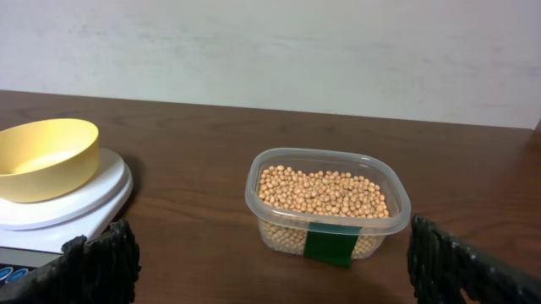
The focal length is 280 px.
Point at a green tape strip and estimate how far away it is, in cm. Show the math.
Pixel: (330, 243)
Edges: (306, 238), (354, 248)
Apparent span = √((354 - 306)² + (248 - 238)²) = 49 px
True span ≈ 4.7 cm
Distance from the camera = focal length × true span / apparent span = 280 × 4.7 / 49 = 26.9 cm
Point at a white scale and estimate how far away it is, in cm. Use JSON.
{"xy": [68, 207], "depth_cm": 29.0}
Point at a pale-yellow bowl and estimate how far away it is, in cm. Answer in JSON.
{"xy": [46, 158], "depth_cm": 34.1}
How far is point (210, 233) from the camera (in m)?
0.315
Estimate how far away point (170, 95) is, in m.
0.620
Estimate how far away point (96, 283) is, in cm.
7.1
